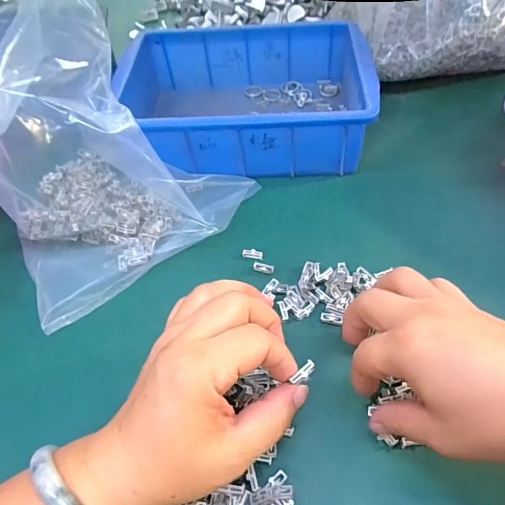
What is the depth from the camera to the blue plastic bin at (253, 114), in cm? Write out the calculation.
Edges: (113, 90), (379, 82)
True size across the line of sight ≈ 27.4 cm
Size in pixels = √((379 − 113)² + (90 − 82)²) = 266 px
Focal length ≈ 410 px
Distance from the camera = focal length × true size / size in pixels = 410 × 27.4 / 266 = 42.2 cm
